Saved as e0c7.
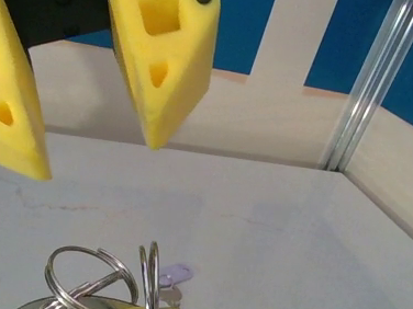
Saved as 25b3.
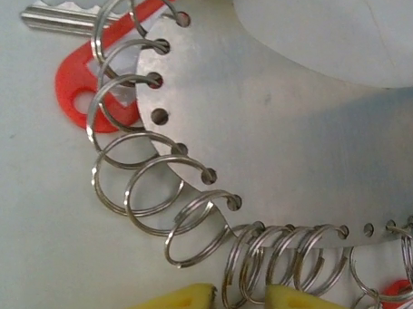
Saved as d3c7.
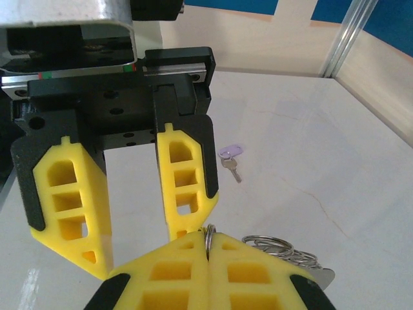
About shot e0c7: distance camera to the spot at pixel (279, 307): 0.443 metres
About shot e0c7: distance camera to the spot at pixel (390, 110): 0.807 metres
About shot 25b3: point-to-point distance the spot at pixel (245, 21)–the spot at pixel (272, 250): 0.070 metres
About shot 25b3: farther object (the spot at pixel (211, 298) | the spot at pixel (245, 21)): The spot at pixel (245, 21)
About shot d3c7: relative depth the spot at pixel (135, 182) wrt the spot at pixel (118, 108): 0.221 metres
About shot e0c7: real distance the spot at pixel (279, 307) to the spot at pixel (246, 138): 0.430 metres
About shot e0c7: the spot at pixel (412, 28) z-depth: 0.779 metres
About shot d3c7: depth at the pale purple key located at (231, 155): 0.417 metres
